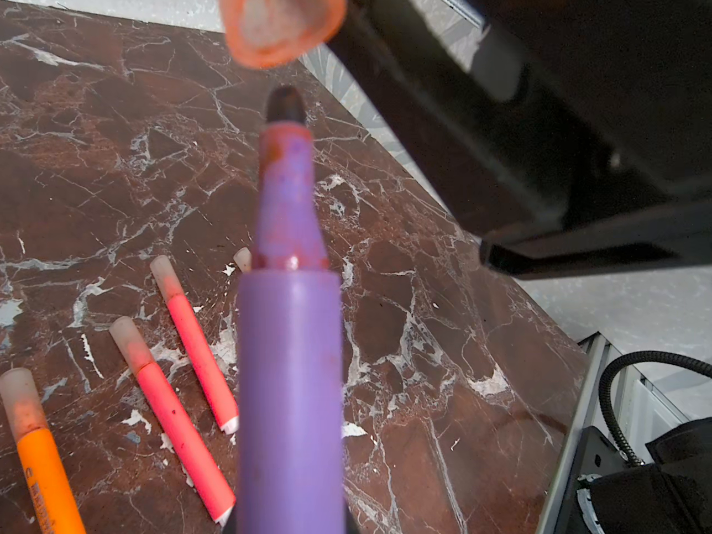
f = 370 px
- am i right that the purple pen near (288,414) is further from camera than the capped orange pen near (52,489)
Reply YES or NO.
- NO.
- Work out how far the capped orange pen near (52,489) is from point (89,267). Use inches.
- Roughly 5.6 in.
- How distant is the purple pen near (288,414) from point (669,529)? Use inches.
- Roughly 14.9 in.
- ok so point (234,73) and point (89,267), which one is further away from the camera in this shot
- Point (234,73).
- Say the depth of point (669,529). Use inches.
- Roughly 12.0 in.
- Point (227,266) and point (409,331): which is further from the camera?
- Point (409,331).
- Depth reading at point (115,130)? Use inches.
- Roughly 13.2 in.
